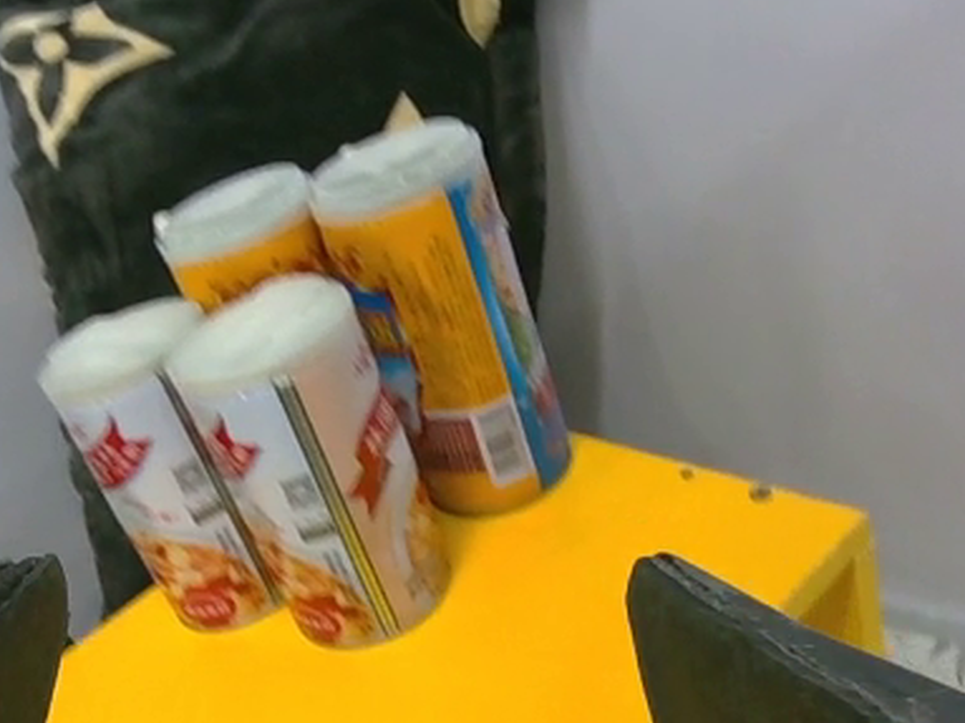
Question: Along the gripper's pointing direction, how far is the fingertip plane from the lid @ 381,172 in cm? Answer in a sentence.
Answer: The fingertips would draw level with the lid @ 381,172 after a forward move of 21.9 cm.

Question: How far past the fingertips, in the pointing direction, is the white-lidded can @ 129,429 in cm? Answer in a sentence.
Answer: In the gripper's forward direction, the gap from the tips to the white-lidded can @ 129,429 measures 15.1 cm.

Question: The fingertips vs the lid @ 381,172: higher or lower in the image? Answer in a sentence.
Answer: The fingertips are lower in the image.

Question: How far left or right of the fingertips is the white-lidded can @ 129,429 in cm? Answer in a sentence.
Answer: Measured sideways from the fingers, the position of the white-lidded can @ 129,429 is 8.0 cm left.

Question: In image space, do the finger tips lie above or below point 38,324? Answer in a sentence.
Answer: In the photo, the finger tips are below point 38,324.

